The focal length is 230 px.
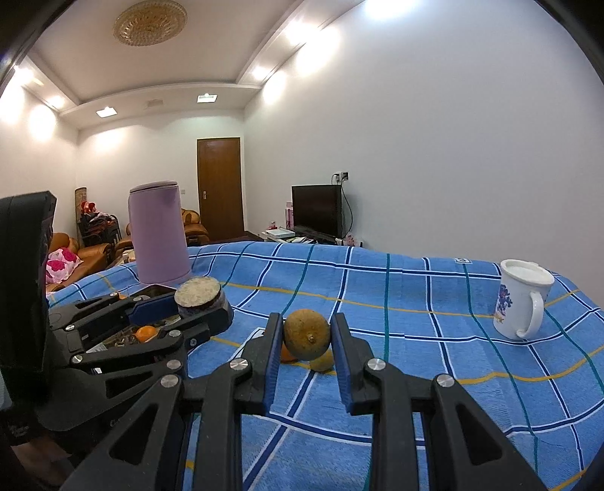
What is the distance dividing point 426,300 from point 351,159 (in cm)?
169.0

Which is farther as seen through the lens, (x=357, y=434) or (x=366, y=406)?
(x=357, y=434)

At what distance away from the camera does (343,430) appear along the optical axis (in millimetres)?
153

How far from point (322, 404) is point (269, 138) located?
3520 mm

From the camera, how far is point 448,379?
6.2 cm

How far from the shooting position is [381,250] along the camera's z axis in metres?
1.674

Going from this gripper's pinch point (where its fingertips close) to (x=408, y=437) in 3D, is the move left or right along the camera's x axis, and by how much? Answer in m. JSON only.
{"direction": "right", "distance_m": 0.026}

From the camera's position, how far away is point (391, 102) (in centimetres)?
128.1

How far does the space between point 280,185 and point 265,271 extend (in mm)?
2722

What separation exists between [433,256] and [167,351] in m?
1.493

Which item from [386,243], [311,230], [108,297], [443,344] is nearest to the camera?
[108,297]

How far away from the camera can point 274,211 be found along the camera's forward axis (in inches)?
128.67

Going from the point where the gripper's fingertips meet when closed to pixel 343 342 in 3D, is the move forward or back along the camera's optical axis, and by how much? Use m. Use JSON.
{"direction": "back", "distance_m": 0.036}

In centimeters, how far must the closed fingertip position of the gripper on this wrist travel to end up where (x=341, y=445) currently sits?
11.3

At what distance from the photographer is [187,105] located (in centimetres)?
325.0

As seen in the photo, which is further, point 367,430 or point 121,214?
point 121,214

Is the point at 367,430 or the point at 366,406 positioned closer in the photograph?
the point at 366,406

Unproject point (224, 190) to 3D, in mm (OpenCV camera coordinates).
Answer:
(-1588, -1360, 4233)

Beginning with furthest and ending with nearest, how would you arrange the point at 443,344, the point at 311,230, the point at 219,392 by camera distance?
the point at 311,230 > the point at 443,344 > the point at 219,392

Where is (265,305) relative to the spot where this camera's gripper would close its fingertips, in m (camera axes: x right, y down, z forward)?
(-0.065, 0.038, 0.243)

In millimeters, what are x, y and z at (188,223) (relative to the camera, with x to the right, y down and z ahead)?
(-1962, -611, 3526)

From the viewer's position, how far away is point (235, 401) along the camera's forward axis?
62mm

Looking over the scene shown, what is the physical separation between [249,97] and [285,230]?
2905 mm

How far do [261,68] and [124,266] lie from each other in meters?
3.446

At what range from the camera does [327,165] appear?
2057mm

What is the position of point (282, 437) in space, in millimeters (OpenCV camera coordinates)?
(-18, 144, 147)

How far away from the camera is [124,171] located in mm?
3101
